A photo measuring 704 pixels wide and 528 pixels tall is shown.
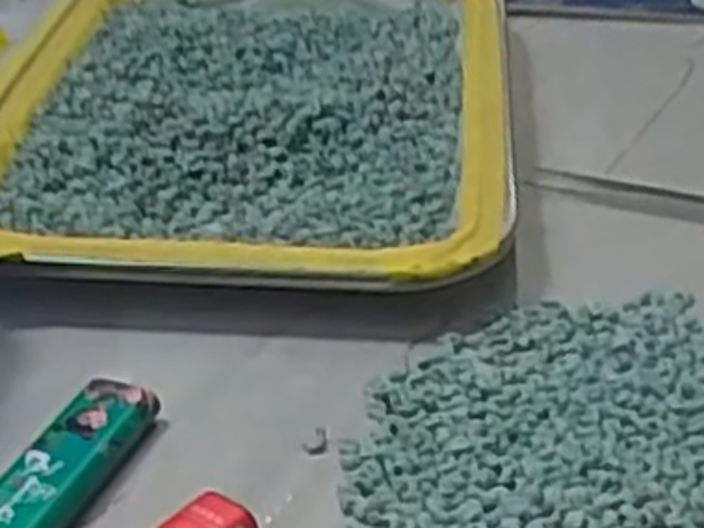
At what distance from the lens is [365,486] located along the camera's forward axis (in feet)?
1.08

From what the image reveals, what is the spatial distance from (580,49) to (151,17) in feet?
0.65

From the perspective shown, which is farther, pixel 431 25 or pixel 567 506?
pixel 431 25

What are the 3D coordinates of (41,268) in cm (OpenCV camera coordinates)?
(-9.6, 0.1, 39.1)

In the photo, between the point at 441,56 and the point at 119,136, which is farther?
the point at 441,56

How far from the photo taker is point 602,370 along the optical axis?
0.37 meters

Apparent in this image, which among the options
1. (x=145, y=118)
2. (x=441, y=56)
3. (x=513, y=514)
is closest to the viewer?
(x=513, y=514)

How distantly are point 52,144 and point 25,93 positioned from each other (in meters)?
0.05

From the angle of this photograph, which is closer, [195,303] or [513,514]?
[513,514]

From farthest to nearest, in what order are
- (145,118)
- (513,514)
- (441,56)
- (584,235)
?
(441,56) > (145,118) > (584,235) > (513,514)

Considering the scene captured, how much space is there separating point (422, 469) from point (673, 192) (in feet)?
0.58

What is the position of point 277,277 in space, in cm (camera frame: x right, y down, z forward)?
(-2.2, 0.4, 38.5)

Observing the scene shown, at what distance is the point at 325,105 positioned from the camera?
48.1cm

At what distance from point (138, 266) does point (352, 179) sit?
0.319 feet

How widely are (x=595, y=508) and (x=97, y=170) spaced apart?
217mm

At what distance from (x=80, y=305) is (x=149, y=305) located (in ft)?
0.07

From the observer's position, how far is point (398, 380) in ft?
1.19

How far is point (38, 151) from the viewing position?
46.1 cm

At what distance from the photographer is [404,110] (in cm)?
49.0

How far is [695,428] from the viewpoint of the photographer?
0.35 meters

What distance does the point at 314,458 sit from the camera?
1.121 ft

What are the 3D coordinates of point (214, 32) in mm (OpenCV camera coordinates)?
(-63, -105, 580)

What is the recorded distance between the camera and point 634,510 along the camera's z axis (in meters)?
0.32
